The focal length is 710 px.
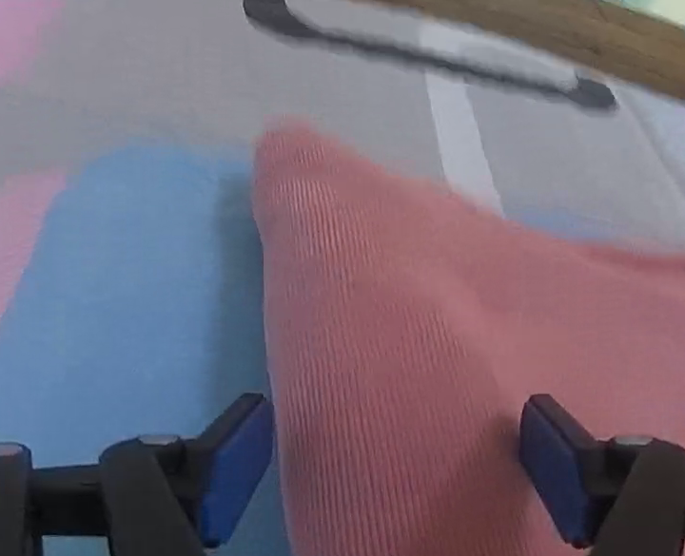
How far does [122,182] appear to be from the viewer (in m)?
0.305

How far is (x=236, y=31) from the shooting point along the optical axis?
0.421 m

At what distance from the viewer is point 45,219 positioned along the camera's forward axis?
27.7 centimetres

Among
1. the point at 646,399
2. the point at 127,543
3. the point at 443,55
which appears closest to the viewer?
the point at 127,543

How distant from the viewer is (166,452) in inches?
4.17

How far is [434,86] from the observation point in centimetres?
43.5

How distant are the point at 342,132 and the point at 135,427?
0.680 feet

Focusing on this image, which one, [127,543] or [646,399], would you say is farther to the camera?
[646,399]

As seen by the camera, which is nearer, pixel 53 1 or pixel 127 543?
pixel 127 543

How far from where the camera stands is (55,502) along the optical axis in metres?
0.092

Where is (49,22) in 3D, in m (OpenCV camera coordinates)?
(-0.177, -0.149, 0.379)

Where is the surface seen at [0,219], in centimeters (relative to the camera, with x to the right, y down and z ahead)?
(-14.2, -2.3, 26.9)

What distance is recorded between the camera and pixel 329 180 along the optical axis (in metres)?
0.240

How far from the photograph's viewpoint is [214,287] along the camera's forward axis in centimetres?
27.8

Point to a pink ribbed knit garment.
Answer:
(464, 339)

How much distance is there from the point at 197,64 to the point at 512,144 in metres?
0.191

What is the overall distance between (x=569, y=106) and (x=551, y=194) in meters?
0.115

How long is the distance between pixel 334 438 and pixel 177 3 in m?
0.363
